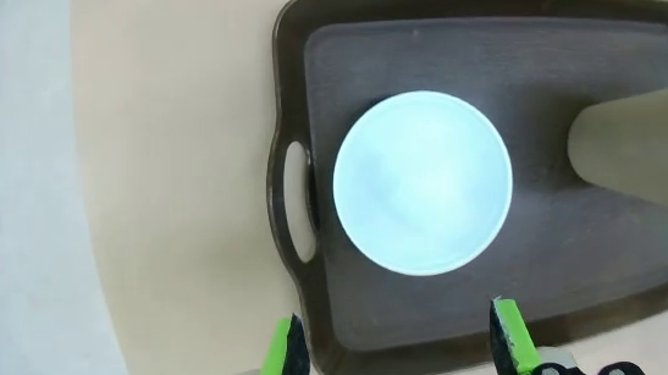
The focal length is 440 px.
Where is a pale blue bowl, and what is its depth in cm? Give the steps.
Location: (423, 183)
Opposite edges: (422, 91), (422, 275)
Size in pixels = 275 - 91 = 184 px
Physical size ≈ 11.6 cm
Distance = focal length * physical size / size in pixels = 440 * 11.6 / 184 = 27.7 cm
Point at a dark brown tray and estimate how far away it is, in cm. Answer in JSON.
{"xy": [398, 47], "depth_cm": 32.0}
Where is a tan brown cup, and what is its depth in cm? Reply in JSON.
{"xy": [661, 156], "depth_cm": 21.5}
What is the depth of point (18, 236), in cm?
39.1
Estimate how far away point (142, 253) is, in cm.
30.6
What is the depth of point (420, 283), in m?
0.33
